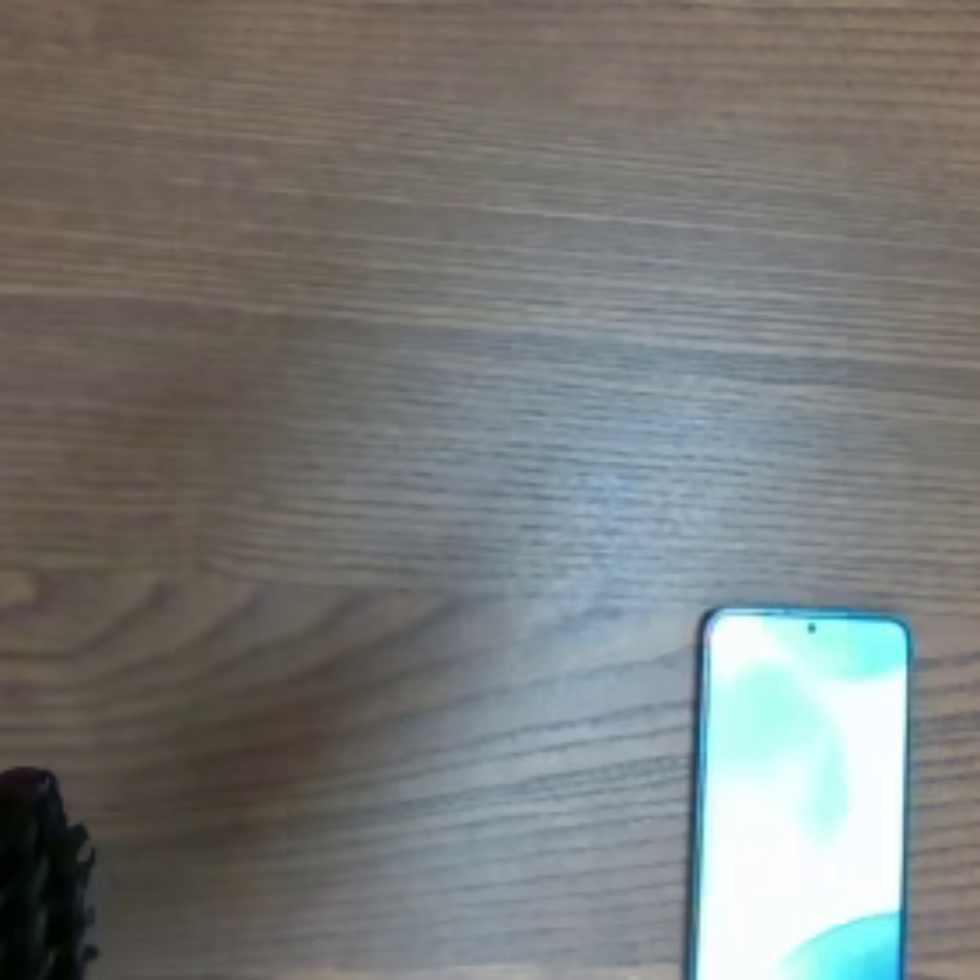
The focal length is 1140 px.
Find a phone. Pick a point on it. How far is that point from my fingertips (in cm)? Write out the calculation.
Where the fingertips would meet: pixel (614, 839), depth ≈ 9.5 cm
Phone: pixel (806, 673), depth ≈ 39.2 cm
Ahead = object depth - fingertip depth = 39.2 - 9.5 = 29.7 cm
Right of the fingertips ≈ 6.3 cm
Down from the fingertips ≈ 4.8 cm
Total distance = √(ahead² + right² + down²) = √(29.7² + 6.3² + 4.8²) = 30.7 cm
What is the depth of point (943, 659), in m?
0.41
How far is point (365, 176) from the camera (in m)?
0.39
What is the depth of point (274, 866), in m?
0.36
